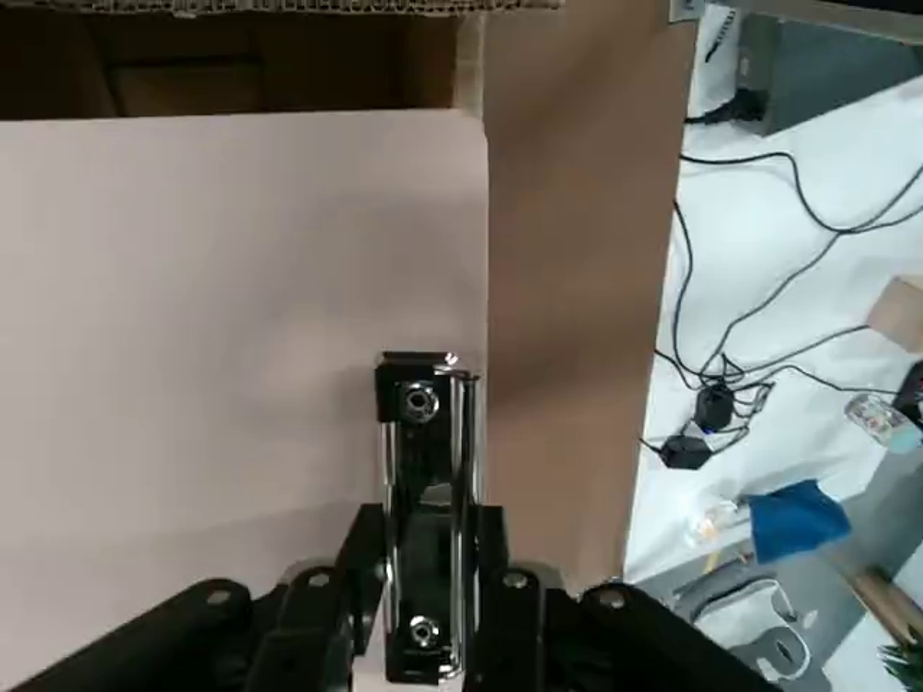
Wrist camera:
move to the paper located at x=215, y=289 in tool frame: Left 2.2 inches, up 2.7 inches and back 0.1 inches.
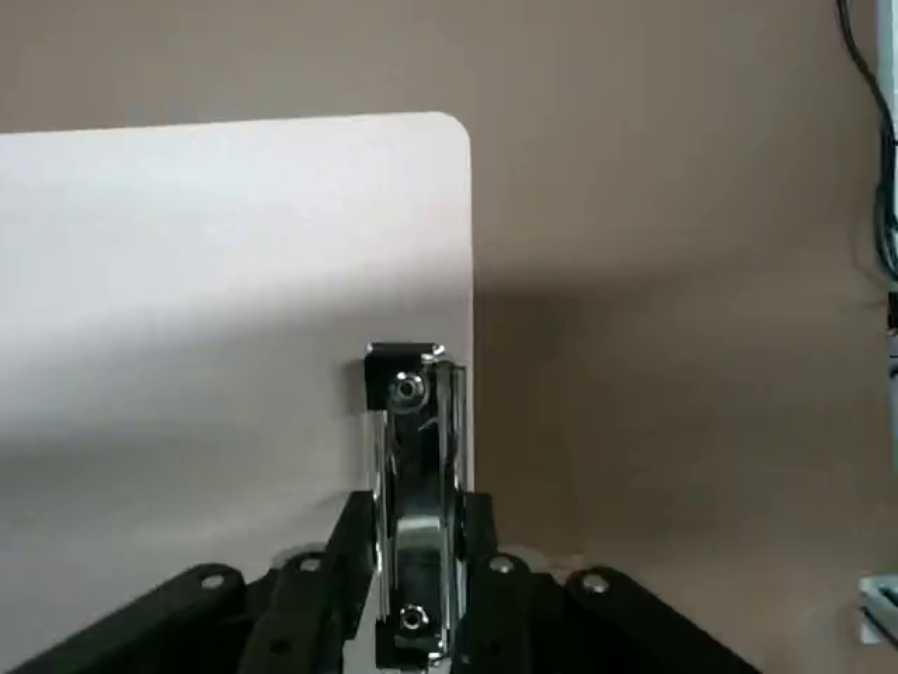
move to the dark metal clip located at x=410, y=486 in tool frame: Left 0.1 inches, up 0.5 inches and back 0.2 inches.
